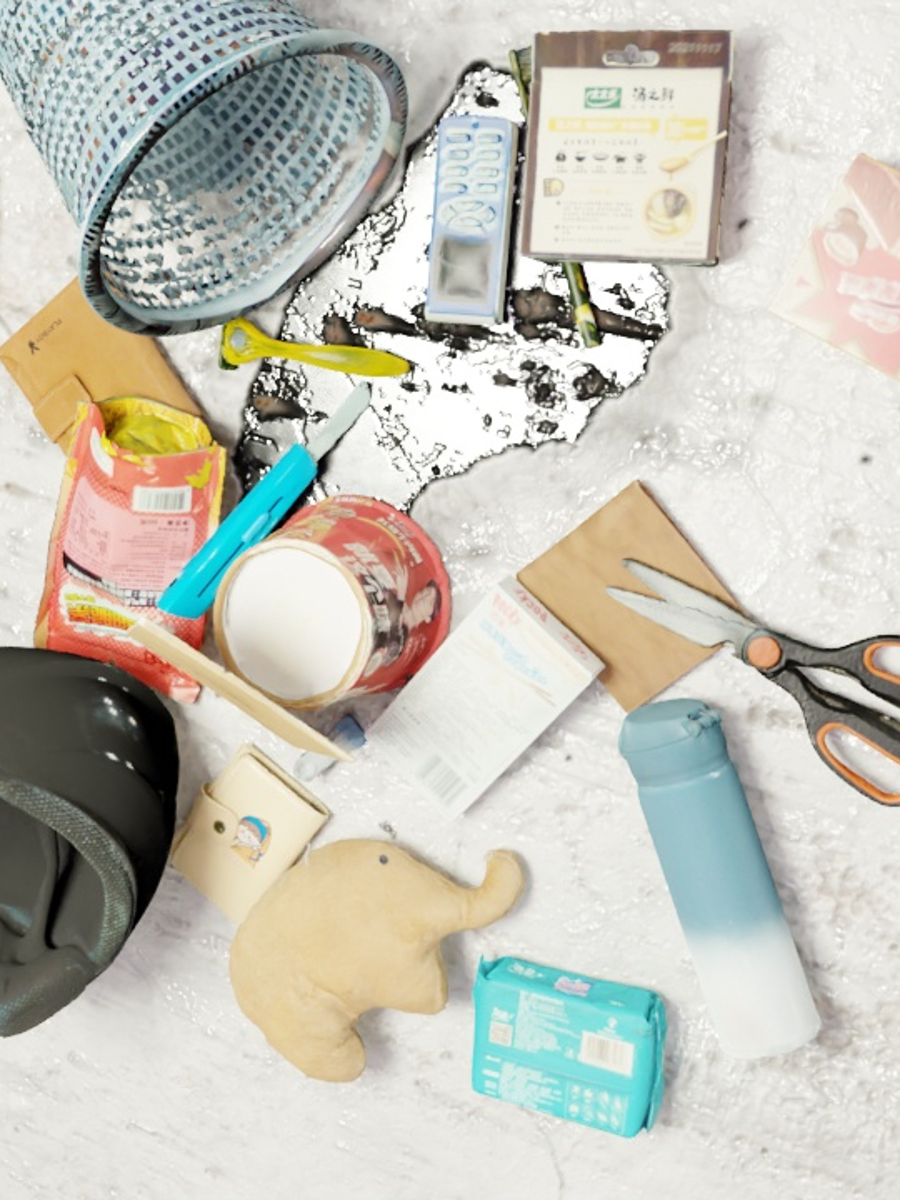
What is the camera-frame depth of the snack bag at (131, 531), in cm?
105.5
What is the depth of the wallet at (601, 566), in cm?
95.4
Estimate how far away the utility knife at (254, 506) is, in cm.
101.5
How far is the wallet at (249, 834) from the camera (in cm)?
109.6
